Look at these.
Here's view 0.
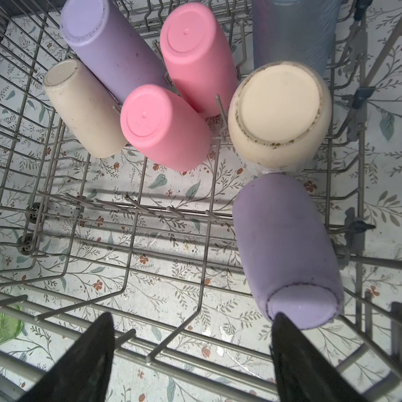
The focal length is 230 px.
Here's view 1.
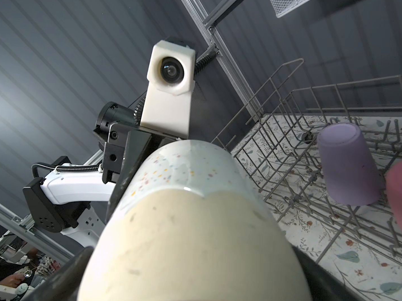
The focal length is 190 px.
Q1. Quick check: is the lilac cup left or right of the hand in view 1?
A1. right

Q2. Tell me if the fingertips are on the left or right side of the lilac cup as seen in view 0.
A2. left

